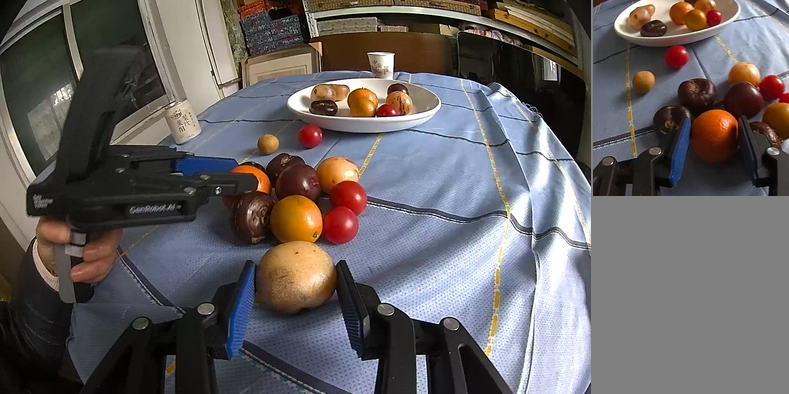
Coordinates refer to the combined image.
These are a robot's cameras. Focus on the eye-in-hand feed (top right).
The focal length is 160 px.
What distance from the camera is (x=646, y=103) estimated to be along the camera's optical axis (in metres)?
0.192

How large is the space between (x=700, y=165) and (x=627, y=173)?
8.1 cm

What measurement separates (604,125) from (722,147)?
145 mm

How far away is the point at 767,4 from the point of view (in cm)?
32.5

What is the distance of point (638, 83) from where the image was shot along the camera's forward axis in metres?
0.187

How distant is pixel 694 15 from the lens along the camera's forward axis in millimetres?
241

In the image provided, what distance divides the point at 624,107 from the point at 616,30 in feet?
0.484

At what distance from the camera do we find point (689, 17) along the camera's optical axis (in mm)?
244

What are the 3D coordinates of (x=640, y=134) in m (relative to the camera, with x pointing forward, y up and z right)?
(0.166, -0.040, -0.055)

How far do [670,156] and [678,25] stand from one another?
26.8cm

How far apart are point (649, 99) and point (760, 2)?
373mm

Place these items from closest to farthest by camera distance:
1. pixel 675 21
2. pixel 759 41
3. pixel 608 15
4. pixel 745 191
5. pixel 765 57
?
pixel 745 191, pixel 765 57, pixel 759 41, pixel 675 21, pixel 608 15

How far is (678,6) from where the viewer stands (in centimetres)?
25.5

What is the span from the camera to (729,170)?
132 millimetres

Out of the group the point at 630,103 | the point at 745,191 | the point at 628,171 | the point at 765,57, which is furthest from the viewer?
the point at 765,57

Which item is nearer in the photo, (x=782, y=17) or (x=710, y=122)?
(x=710, y=122)

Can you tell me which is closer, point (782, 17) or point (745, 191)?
point (745, 191)

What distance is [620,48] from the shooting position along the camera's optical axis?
0.272m

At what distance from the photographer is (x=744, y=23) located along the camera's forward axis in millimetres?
288

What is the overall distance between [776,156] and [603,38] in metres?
0.381

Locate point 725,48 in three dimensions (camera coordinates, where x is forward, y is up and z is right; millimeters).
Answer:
(240, 77, 54)

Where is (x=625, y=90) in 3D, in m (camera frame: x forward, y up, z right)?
(0.208, 0.008, -0.091)

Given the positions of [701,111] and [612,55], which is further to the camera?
[612,55]
